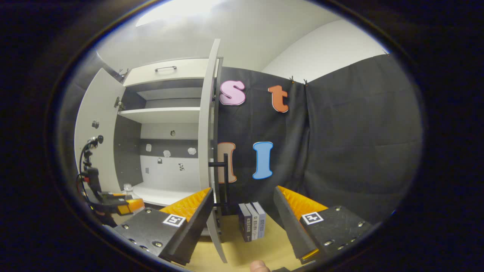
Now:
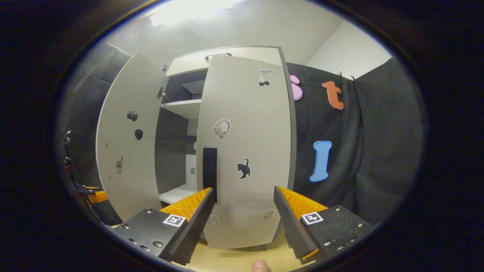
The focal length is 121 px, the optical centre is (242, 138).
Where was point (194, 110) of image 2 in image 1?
[143, 117]
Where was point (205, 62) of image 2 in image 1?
[155, 74]
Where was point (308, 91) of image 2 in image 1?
[251, 96]
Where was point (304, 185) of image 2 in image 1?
[248, 182]
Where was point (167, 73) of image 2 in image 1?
[124, 84]
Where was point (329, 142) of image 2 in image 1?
[269, 143]
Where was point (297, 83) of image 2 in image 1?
[241, 88]
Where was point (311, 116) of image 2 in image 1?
[251, 120]
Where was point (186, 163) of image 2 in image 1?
[141, 164]
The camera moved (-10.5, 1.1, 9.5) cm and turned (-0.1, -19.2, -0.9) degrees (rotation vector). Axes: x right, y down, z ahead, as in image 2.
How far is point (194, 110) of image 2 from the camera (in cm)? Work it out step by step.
In image 1: (143, 117)
Lens distortion: too large to triangulate
Depth ≈ 49.6 cm
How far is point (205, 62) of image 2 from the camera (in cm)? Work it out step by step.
In image 1: (155, 74)
Lens distortion: too large to triangulate
Depth ≈ 38.5 cm
